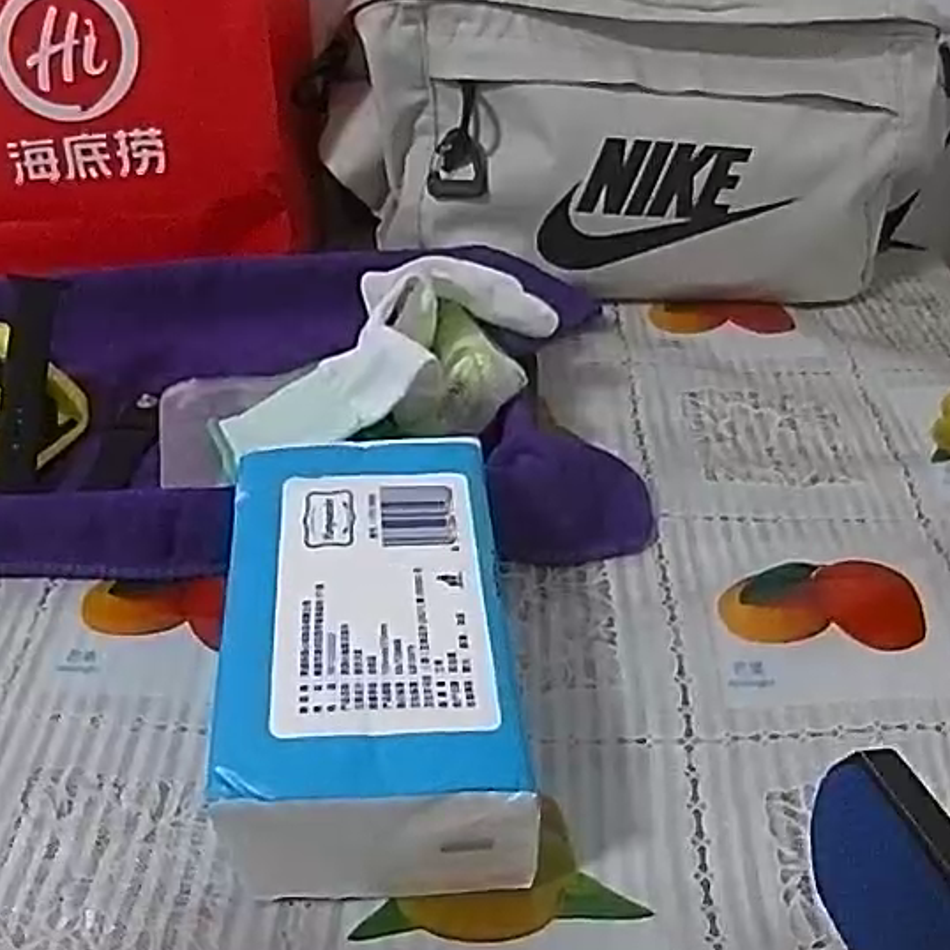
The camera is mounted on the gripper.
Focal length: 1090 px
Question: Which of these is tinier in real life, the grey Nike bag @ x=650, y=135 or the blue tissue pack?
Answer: The blue tissue pack.

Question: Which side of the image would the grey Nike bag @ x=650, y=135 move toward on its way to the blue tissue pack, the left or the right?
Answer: Left.

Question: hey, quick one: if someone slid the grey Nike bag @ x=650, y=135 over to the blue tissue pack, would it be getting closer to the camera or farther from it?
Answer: Closer.

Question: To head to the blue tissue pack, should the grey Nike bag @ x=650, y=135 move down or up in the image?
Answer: Down.

